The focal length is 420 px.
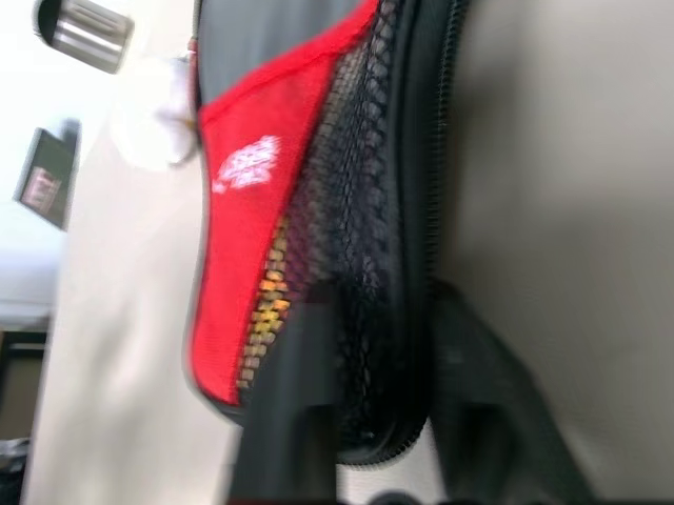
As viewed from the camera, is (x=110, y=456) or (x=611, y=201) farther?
(x=110, y=456)

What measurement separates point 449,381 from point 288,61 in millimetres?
114

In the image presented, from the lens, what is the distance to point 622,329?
7.9 centimetres

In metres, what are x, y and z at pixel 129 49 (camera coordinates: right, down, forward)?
(-0.259, -0.258, 0.526)

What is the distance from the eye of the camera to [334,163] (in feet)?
0.352

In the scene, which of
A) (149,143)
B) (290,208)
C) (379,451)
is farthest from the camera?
(149,143)

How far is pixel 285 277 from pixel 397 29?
0.066 meters

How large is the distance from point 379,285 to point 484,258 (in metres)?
0.033

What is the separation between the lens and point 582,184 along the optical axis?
0.288ft

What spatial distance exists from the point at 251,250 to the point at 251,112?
5.3 centimetres

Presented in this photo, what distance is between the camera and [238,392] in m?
0.118

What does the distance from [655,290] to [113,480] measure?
0.320 meters

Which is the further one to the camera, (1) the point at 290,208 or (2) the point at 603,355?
(1) the point at 290,208

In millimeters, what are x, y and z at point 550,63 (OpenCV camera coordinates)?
(51, -44, 96)

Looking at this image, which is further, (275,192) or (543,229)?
(275,192)

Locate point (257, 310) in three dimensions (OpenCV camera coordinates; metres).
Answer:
(-0.022, 0.017, 0.121)

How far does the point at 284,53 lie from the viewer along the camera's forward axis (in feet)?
0.463

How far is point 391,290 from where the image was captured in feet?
0.255

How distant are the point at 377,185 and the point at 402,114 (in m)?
0.015

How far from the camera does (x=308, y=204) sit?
0.115 m

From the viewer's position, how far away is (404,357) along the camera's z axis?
75mm

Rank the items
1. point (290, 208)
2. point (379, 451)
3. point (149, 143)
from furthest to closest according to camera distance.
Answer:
point (149, 143)
point (290, 208)
point (379, 451)

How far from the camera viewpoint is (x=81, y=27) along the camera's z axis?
0.509 m
